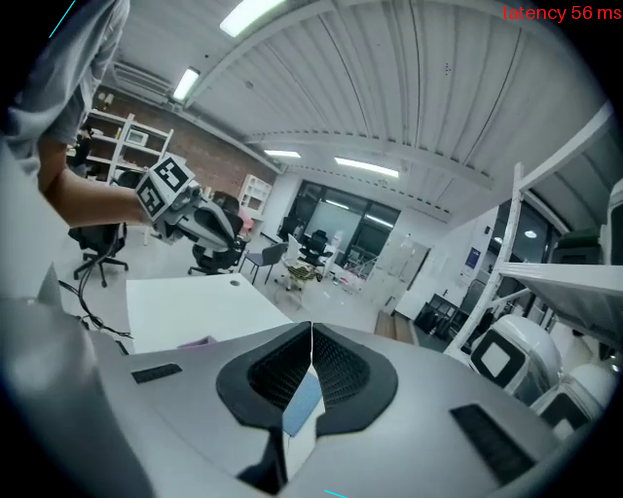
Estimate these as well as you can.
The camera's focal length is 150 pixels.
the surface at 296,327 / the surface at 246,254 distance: 2.17 m.
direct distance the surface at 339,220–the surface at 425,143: 2.98 m.
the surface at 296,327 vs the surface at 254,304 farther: The surface at 254,304.
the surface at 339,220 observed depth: 4.25 m.
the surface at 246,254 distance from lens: 2.04 m.
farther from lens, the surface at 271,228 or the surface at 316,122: The surface at 271,228.
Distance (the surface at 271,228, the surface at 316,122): 3.64 m.
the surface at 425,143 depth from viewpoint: 1.41 m.
